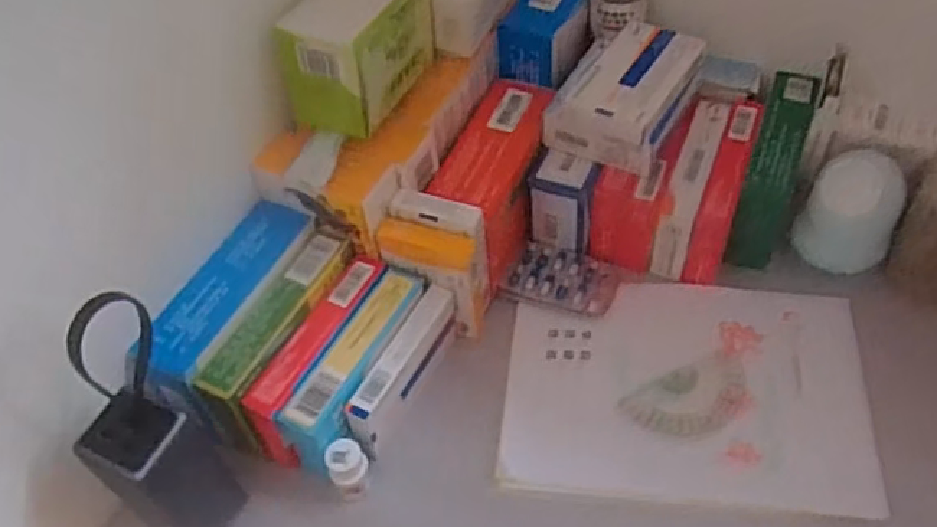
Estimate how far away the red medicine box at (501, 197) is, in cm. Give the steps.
Edges: (503, 79), (491, 294)
True size ≈ 17.5 cm
Apparent size = √((503 - 491)² + (294 - 79)²) = 215 px
Focal length ≈ 800 px
Depth = focal length · true size / apparent size = 800 · 17.5 / 215 = 65.1 cm
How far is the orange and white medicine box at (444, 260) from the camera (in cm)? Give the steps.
Edges: (389, 203), (490, 298)
True size ≈ 10.4 cm
Apparent size = √((490 - 389)² + (298 - 203)²) = 139 px
Depth = focal length · true size / apparent size = 800 · 10.4 / 139 = 59.9 cm
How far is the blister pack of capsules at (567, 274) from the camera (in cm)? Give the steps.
Edges: (509, 268), (615, 292)
True size ≈ 8.8 cm
Apparent size = √((615 - 509)² + (292 - 268)²) = 109 px
Depth = focal length · true size / apparent size = 800 · 8.8 / 109 = 64.6 cm
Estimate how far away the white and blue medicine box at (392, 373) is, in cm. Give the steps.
Edges: (446, 289), (357, 441)
True size ≈ 12.6 cm
Apparent size = √((446 - 357)² + (441 - 289)²) = 176 px
Depth = focal length · true size / apparent size = 800 · 12.6 / 176 = 57.3 cm
